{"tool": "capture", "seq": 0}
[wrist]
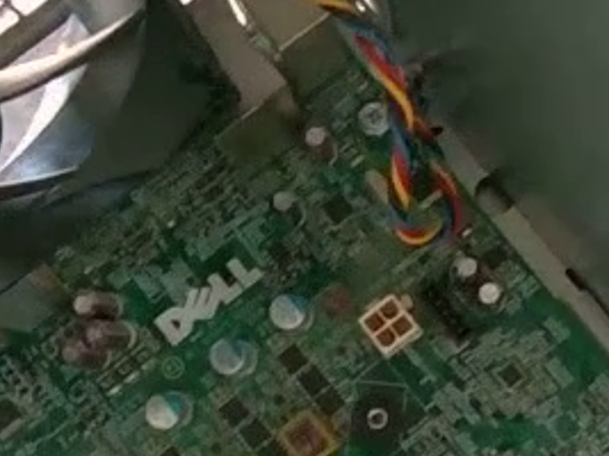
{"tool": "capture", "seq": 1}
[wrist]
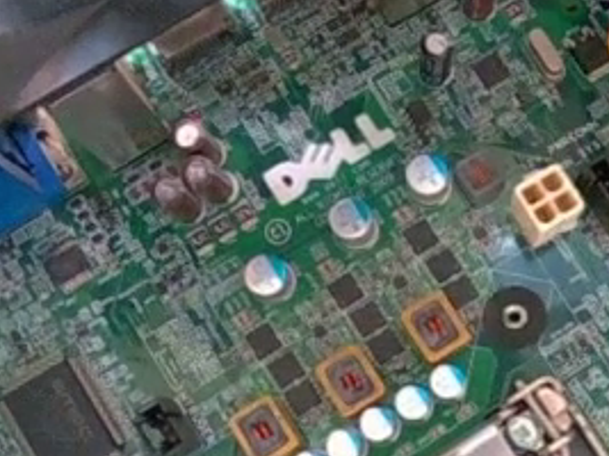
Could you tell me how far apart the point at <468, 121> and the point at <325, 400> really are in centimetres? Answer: 6.1 centimetres.
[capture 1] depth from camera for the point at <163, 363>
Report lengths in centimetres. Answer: 17.5 centimetres.
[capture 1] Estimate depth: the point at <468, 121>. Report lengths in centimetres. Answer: 17.9 centimetres.
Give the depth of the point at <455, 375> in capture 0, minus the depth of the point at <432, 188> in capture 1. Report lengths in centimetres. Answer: 3.4 centimetres.
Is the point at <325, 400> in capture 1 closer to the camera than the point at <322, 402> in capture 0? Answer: Yes.
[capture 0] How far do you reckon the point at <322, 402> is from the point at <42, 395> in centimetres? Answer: 6.4 centimetres.
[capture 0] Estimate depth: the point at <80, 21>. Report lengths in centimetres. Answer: 15.8 centimetres.
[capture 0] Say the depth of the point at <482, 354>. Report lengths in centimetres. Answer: 20.2 centimetres.
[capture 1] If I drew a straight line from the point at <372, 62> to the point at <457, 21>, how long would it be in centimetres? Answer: 1.9 centimetres.
